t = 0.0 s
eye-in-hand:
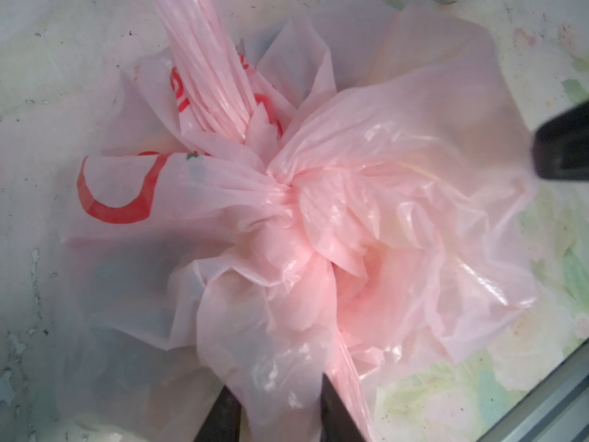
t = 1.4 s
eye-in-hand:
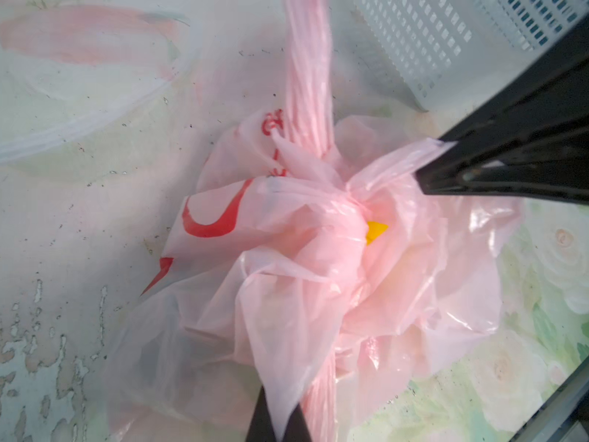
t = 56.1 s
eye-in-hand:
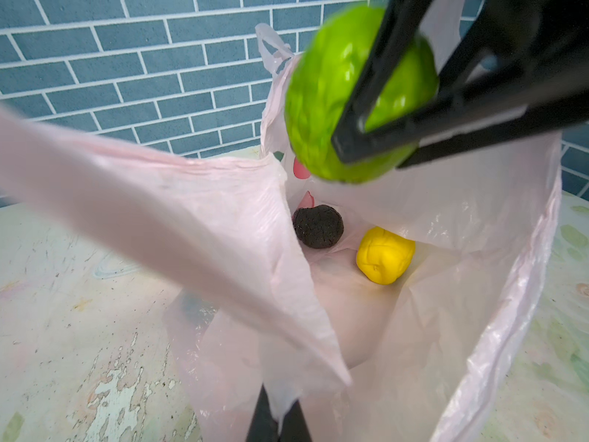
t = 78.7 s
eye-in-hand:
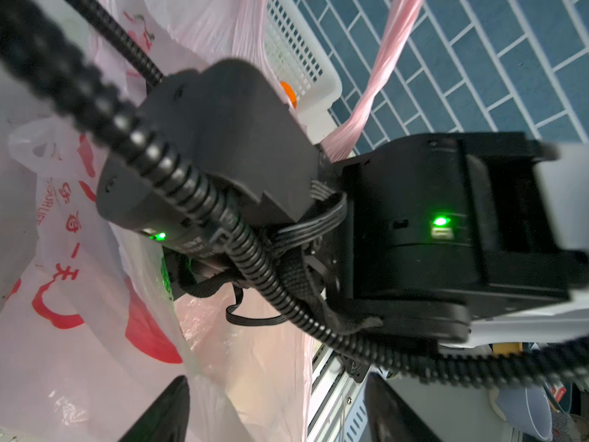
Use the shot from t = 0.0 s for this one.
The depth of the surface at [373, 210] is 9 cm.
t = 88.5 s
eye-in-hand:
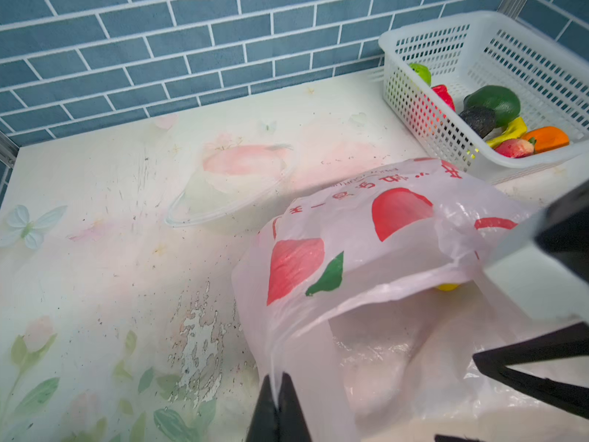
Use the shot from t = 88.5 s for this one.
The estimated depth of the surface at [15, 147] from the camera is 49 cm.
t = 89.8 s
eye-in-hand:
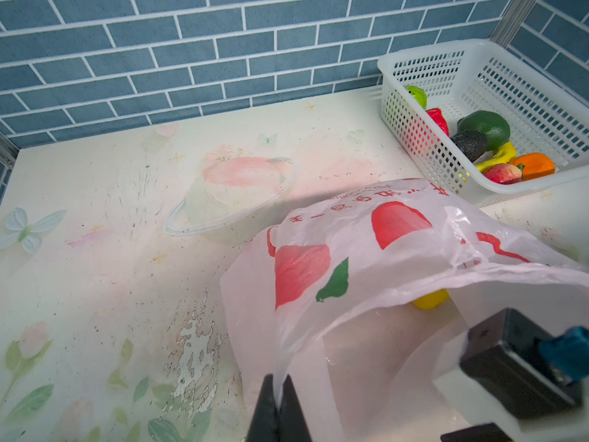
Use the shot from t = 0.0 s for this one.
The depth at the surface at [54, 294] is 15 cm.
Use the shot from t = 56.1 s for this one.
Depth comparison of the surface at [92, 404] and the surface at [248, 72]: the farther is the surface at [248, 72].
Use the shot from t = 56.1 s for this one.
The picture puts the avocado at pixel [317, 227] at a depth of 33 cm.
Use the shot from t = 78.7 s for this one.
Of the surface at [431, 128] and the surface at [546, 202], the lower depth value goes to the surface at [546, 202].
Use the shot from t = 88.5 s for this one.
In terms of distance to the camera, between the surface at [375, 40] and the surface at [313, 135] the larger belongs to the surface at [375, 40].
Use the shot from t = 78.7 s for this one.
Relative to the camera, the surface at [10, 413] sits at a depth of 19 cm.
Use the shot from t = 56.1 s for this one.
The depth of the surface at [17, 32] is 40 cm.
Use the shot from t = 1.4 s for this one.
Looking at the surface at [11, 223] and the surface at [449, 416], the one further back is the surface at [449, 416].
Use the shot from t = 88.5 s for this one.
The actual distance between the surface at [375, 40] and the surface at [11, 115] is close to 79 cm.
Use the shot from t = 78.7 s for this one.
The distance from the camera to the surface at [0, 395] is 19 cm.
